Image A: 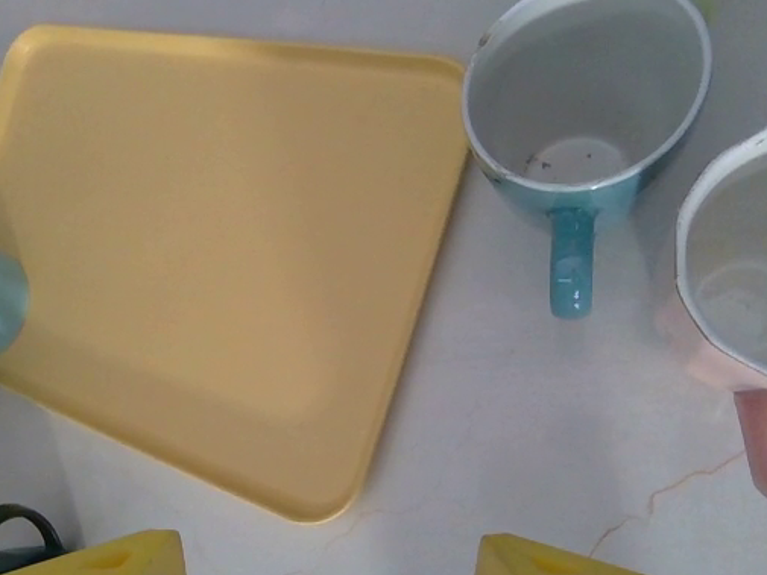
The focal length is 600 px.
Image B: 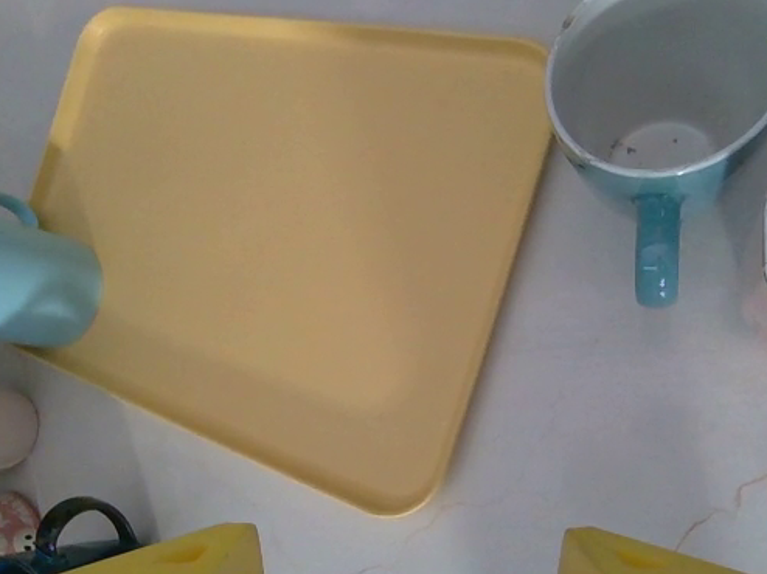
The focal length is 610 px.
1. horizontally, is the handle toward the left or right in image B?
right
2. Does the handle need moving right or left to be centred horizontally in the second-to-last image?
left
